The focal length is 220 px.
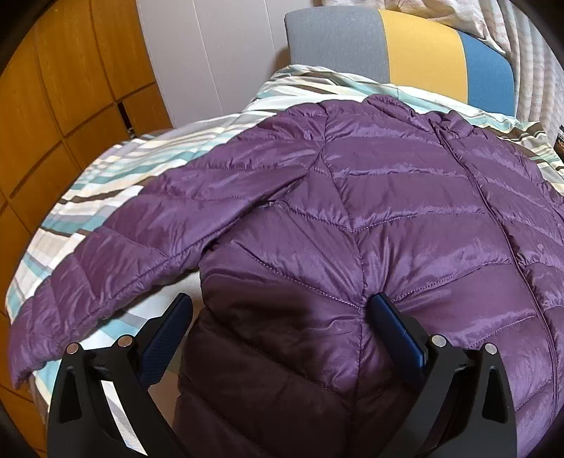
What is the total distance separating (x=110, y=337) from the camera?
0.360 ft

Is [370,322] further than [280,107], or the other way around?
[280,107]

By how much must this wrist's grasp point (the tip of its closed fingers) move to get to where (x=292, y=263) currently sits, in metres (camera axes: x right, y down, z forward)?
(0.005, -0.021, -0.020)

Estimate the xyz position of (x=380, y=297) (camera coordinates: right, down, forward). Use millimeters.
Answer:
(47, 29, 94)

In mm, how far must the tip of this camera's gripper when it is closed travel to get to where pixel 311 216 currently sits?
50

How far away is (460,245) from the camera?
105mm

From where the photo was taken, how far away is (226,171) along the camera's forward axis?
18.6cm

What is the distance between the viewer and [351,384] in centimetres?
7.7

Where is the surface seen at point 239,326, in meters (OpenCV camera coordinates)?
(-0.021, 0.044, 0.098)

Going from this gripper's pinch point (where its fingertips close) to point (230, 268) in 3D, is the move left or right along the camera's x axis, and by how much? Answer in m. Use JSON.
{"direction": "left", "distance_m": 0.027}

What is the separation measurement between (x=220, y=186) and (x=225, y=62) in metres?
1.25

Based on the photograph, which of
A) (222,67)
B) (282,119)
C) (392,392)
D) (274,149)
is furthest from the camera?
(222,67)

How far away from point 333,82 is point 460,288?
0.76m

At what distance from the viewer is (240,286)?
0.11 metres

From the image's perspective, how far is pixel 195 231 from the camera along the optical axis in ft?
0.43

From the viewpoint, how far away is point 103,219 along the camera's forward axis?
0.709 ft

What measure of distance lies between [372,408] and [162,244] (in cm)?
15.2

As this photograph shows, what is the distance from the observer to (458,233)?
11.2 cm

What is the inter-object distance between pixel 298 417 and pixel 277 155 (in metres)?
0.19

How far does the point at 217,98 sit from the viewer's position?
44.14 inches

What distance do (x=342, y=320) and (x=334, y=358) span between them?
0.060 ft

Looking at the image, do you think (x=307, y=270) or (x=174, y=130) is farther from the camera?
(x=174, y=130)

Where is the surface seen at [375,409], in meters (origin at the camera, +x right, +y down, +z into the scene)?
(0.040, 0.074, 0.065)

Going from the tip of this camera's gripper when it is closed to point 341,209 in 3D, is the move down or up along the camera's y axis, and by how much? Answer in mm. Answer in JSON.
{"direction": "up", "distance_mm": 52}

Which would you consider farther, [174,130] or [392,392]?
[174,130]

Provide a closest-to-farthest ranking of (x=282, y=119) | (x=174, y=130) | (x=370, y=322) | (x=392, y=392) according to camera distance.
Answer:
(x=392, y=392) < (x=370, y=322) < (x=282, y=119) < (x=174, y=130)

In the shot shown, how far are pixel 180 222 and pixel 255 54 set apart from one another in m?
1.22
